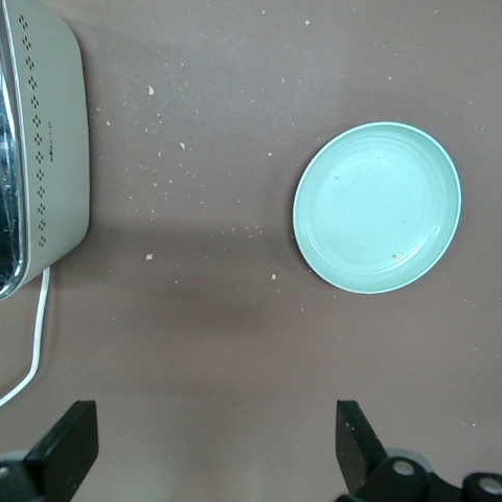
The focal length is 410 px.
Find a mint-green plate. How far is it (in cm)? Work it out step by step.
Position in the image: (379, 199)
Edges: (314, 270), (439, 145)
Size in the image = √((439 - 314)² + (270 - 145)²) = 177 px
True size ≈ 19.9 cm
Distance from the camera = focal length · true size / size in the image = 410 · 19.9 / 177 = 46.1 cm
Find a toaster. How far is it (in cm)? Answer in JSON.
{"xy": [14, 52], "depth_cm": 26.4}
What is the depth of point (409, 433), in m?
0.580
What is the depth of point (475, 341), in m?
0.547
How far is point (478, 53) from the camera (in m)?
0.448
